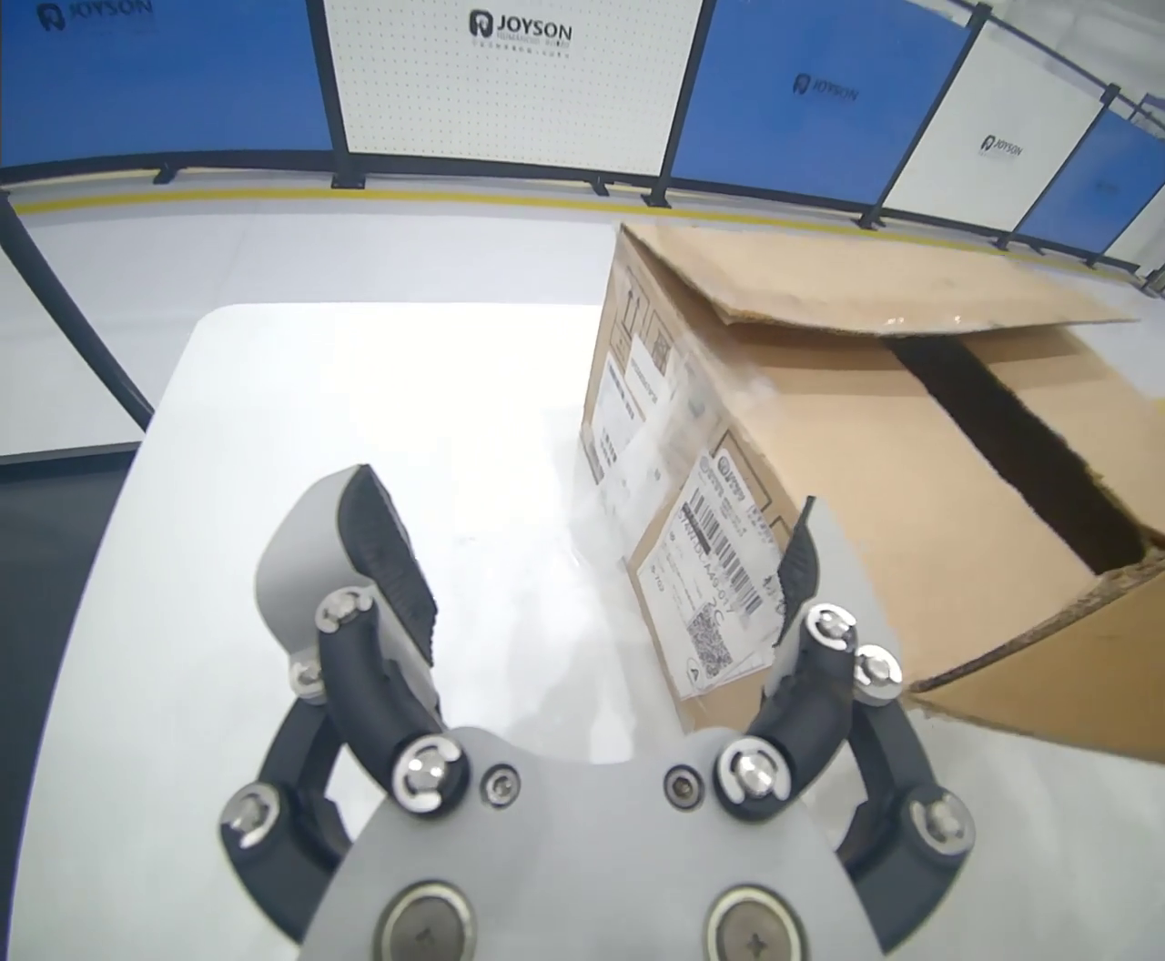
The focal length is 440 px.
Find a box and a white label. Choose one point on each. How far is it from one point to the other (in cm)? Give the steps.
Box: pixel (916, 389), depth ≈ 19.0 cm
White label: pixel (710, 585), depth ≈ 18.8 cm
Offset in the image plane ≈ 12.7 cm
Depth offset = 19.0 - 18.8 = 0.2 cm
Total distance = √(offset in the image plane² + depth offset²) = √(12.7² + 0.2²) = 12.7 cm
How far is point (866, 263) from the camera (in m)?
0.231
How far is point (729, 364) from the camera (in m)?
0.173
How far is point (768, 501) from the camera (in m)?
0.146
